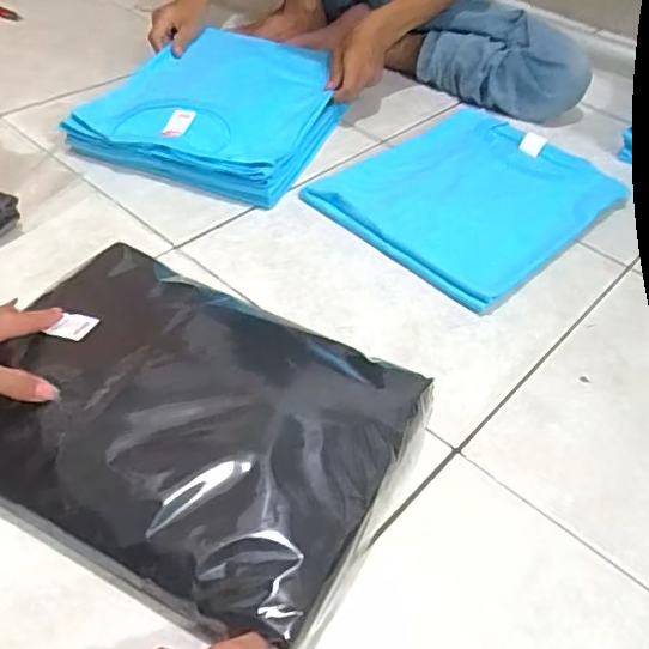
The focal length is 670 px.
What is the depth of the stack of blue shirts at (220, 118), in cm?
96.6
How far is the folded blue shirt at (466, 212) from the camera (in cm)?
87.9
